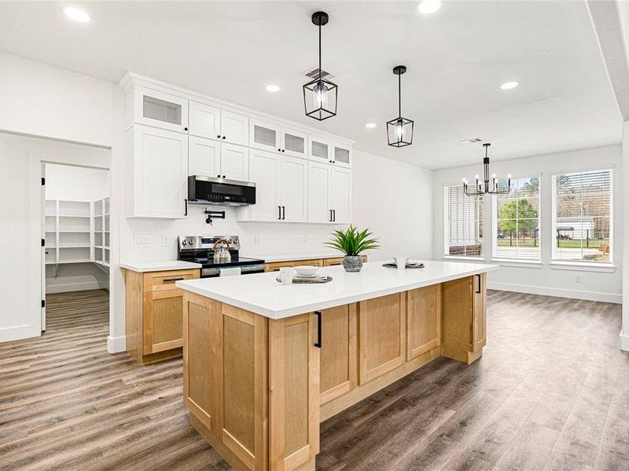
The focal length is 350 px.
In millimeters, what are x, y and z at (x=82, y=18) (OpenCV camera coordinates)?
(-1657, -1550, 2510)

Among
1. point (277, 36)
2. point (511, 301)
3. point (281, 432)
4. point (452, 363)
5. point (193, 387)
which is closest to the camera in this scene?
point (281, 432)

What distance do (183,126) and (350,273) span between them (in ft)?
8.06

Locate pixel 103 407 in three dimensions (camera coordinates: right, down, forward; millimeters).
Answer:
(-1477, 1202, 2463)

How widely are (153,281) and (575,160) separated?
23.7 feet

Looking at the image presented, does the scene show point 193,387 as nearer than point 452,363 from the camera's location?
Yes

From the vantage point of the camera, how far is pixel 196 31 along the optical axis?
2.67 m

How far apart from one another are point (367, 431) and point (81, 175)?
763 cm

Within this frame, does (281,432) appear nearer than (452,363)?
Yes

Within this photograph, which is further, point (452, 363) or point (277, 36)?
point (452, 363)

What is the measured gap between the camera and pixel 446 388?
2.75 m

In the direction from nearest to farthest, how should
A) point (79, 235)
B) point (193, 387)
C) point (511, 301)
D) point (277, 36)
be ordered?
point (193, 387) < point (277, 36) < point (511, 301) < point (79, 235)

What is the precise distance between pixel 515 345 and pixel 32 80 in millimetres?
5348

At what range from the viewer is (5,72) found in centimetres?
303

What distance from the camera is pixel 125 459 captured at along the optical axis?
1894mm

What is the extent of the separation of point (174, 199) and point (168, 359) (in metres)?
1.62

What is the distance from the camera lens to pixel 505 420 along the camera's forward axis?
228 cm

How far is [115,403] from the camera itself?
251cm

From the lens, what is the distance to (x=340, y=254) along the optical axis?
18.0 feet

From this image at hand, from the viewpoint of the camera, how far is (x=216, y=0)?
91.4 inches

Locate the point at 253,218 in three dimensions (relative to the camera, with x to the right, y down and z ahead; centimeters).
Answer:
(-77, -21, 446)

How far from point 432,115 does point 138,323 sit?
13.5 feet

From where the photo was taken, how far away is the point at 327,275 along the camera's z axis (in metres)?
2.46
